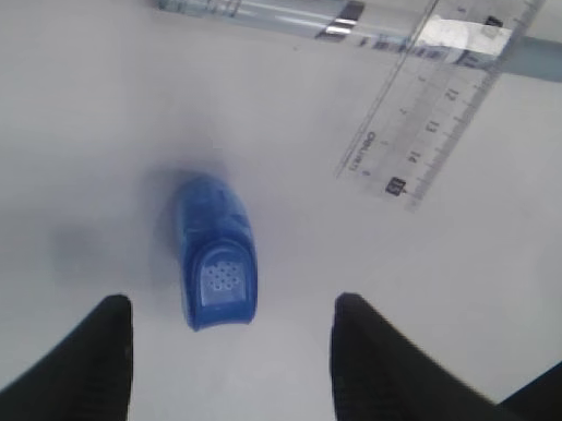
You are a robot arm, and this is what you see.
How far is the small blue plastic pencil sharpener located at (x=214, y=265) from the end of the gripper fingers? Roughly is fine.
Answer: 2 centimeters
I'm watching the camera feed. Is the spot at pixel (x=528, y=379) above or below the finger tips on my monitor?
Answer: below
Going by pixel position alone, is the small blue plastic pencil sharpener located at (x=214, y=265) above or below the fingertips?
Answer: above
